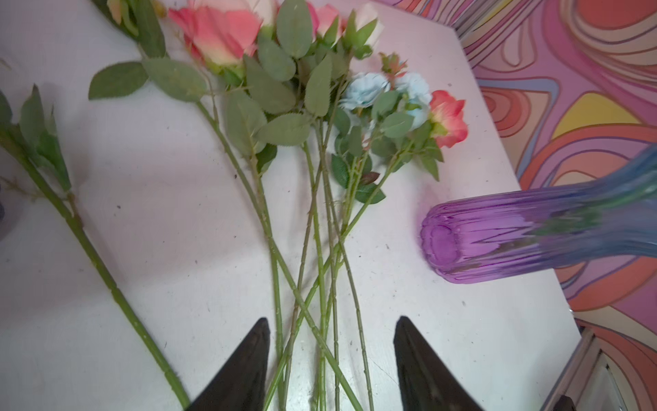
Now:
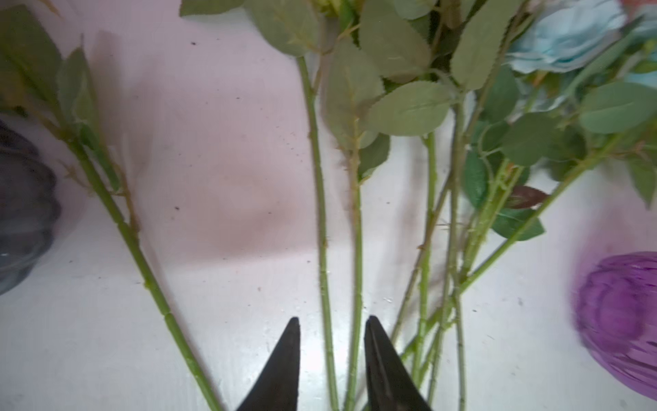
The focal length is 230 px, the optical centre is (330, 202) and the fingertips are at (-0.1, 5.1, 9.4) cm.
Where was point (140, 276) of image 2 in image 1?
[88, 257]
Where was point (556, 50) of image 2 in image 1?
[362, 97]
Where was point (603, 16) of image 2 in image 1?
[378, 82]
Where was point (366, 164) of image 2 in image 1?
[262, 162]
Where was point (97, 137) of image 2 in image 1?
[56, 148]
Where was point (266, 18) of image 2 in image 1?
[165, 82]
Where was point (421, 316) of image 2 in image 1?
[319, 264]
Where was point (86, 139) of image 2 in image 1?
[42, 151]
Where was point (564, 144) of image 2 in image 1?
[386, 148]
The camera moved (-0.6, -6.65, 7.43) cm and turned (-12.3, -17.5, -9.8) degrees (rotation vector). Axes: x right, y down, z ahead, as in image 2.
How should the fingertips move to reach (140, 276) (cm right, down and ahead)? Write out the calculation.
In image 1: (88, 257)
Lens distortion: small
Corrected for the turn = (88, 257) rotated by (12.3, 17.5, 9.8) degrees = (203, 173)
Parallax in y = 173 − 276 = -103 px
Pixels from centre = 173 − 202 = -29 px
Depth = (focal length × move down − pixels from centre × move ahead) ÷ parallax = (230 × (-6.65) − (-29) × 7.43) ÷ (-103) = (-1529.5 − (-215.47)) ÷ (-103) = -1314.03 ÷ (-103) = 12.8 cm
Right of the camera ≈ -10.6 cm
Down from the camera ≈ 3.9 cm
Offset = (right, down, depth) − fingertips = (-10.6, 3.9, 12.8) − (-0.1, 5.1, 9.4) = (-10.5, -1.2, 3.4) cm
If I closed now, would that point be between the fingertips? no
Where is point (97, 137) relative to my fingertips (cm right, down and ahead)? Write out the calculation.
In image 1: (56, 148)
Lens distortion: small
Corrected for the turn = (56, 148) rotated by (12.3, 17.5, 9.8) degrees = (183, 79)
Parallax in x = 183 − 97 = 86 px
Pixels from centre = 183 − 330 = -147 px
Depth = (focal length × move right − pixels from centre × move ahead) ÷ parallax = (230 × (-0.6) − (-147) × 7.43) ÷ 86 = (-138 − (-1092.21)) ÷ 86 = 954.21 ÷ 86 = 11.1 cm
Right of the camera ≈ -11.3 cm
Down from the camera ≈ -2.9 cm
Offset = (right, down, depth) − fingertips = (-11.3, -2.9, 11.1) − (-0.1, 5.1, 9.4) = (-11.2, -8.0, 1.7) cm
If I closed now, would that point be between the fingertips? no
